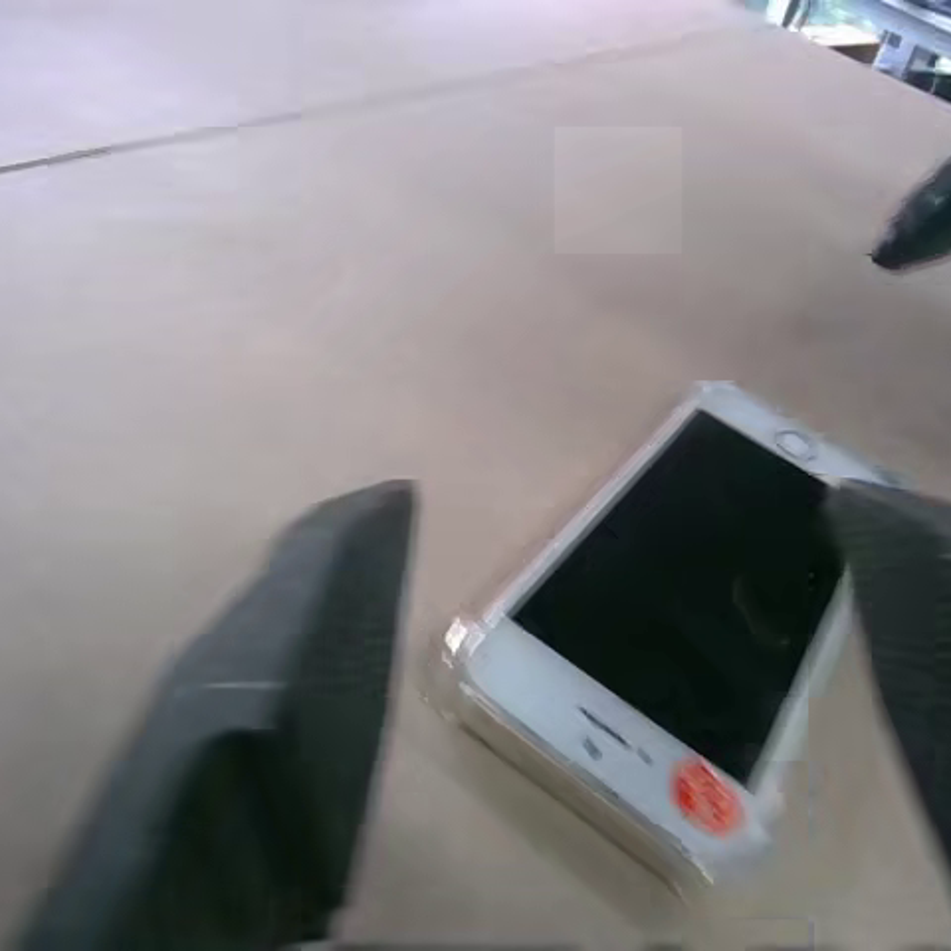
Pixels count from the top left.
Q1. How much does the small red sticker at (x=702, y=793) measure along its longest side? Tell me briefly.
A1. End to end, the small red sticker at (x=702, y=793) spans about 0.5 inches.

